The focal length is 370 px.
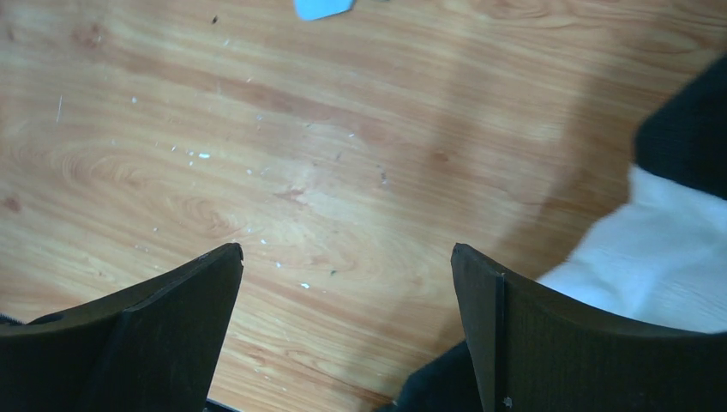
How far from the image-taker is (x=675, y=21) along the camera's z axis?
0.21 meters

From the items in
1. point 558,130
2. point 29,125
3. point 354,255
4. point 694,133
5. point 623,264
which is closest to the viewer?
point 694,133

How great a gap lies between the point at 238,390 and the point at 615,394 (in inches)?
12.86

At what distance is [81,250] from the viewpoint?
0.32m

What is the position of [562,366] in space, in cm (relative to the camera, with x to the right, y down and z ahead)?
(3.8, 3.0, 6.9)

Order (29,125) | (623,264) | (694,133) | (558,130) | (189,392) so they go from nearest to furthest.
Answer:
(189,392)
(694,133)
(623,264)
(558,130)
(29,125)

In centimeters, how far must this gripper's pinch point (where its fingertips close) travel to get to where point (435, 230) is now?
12.4

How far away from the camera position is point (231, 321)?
306 millimetres

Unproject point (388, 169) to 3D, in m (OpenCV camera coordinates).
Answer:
(0.020, -0.024, 0.256)

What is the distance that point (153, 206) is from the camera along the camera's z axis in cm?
29.7

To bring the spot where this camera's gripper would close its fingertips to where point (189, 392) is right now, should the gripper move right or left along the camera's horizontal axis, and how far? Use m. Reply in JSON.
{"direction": "left", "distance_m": 0.043}

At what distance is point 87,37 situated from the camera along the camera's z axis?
0.914ft

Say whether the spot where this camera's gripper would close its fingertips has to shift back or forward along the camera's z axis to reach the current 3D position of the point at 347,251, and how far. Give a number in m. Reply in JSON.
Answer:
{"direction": "forward", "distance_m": 0.125}

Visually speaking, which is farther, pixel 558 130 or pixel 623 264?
pixel 558 130

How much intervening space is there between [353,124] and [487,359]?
0.18 metres

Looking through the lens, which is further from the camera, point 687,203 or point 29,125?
point 29,125

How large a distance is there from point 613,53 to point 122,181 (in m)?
0.36

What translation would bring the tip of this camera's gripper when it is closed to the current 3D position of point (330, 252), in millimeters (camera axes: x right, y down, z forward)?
(-16, 17, 127)

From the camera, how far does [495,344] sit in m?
0.10

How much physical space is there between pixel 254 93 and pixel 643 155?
23.3 centimetres

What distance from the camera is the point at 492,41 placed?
0.23 m

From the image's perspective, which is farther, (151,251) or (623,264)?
(151,251)

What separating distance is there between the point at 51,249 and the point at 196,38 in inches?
9.18

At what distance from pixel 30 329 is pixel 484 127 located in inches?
9.24

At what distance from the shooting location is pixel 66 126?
0.977 ft

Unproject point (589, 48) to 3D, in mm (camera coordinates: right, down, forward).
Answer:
(138, -93, 219)

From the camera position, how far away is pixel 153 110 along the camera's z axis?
280 millimetres
